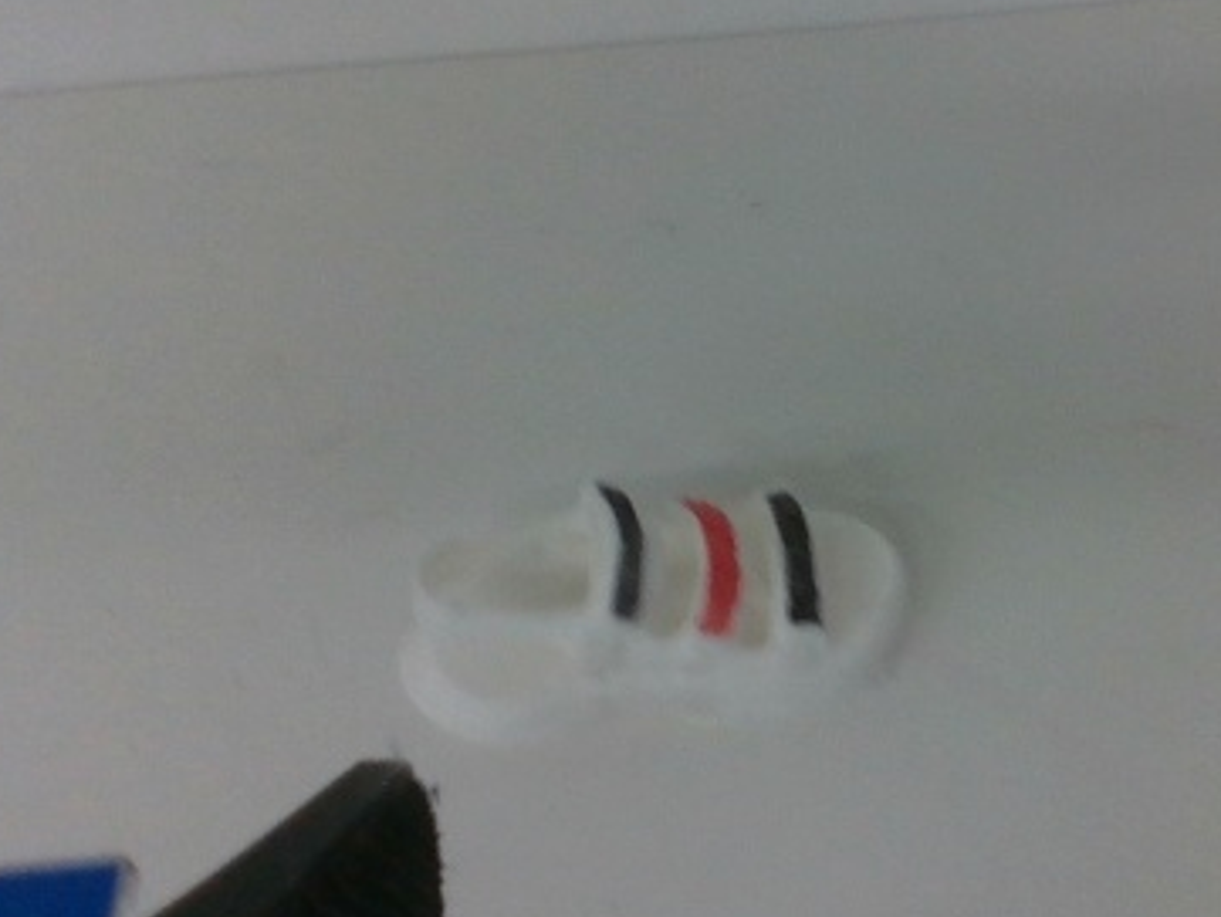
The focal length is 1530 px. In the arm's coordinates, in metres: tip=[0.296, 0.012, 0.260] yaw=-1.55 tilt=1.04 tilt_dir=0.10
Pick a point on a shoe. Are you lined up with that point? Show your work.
Shoe: at (654, 614)
Spot straight below the gripper: below the image
Gap right in the image ~ -0.076 m
Gap up in the image ~ 0.170 m
Image right, in the arm's axes = (cos(yaw), sin(yaw)) = (cos(-1.55), sin(-1.55)) = (0.021, -1.000)
Image up, in the arm's axes = (-sin(yaw), cos(yaw)) = (1.000, 0.021)
Move = gap right * image right + gap up * image up = -0.076 * (0.021, -1.000) + 0.170 * (1.000, 0.021) = (0.168, 0.080) m
Goal = tip + move = (0.296, 0.012) + (0.168, 0.080) = (0.464, 0.092) m
Distance to move = sqrt(0.168**2 + 0.080**2) = 0.186 m
Lined up (within 0.02 m)? 0.186 >= 0.02, so no
